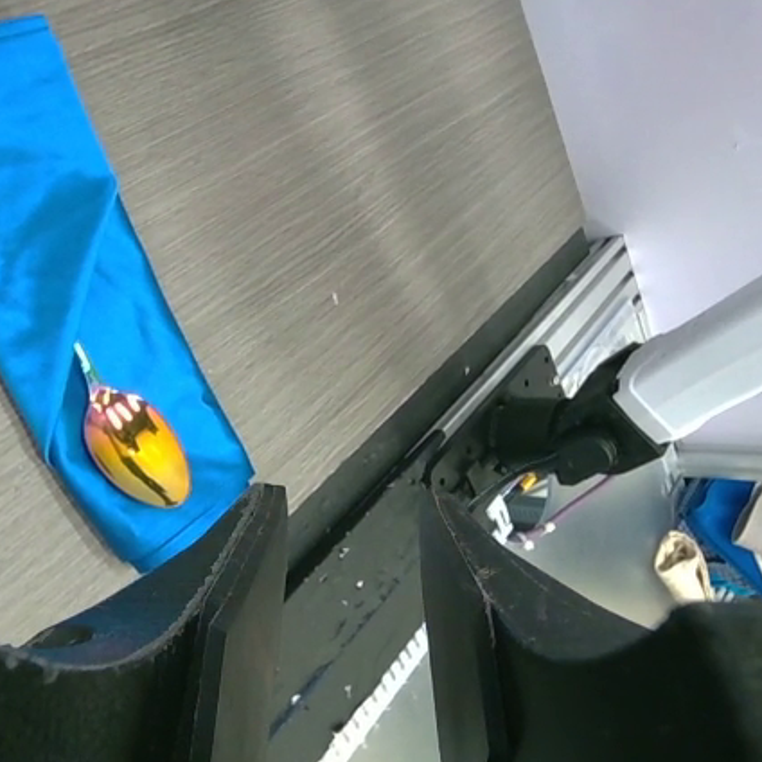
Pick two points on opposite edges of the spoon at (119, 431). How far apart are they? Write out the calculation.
Physical size ~ 3.7 cm
Edge pixels: (94, 457), (147, 403)
Size in pixels = sqrt((147 - 94)**2 + (457 - 403)**2) = 76 px
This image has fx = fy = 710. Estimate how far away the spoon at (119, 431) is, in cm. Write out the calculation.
Distance from the camera = focal length * physical size / size in pixels = 710 * 3.7 / 76 = 34.6 cm
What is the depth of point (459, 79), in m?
0.58
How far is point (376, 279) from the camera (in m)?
0.51
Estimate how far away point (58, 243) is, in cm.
32.9
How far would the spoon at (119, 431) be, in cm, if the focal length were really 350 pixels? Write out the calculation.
Distance from the camera = focal length * physical size / size in pixels = 350 * 3.7 / 76 = 17.0 cm
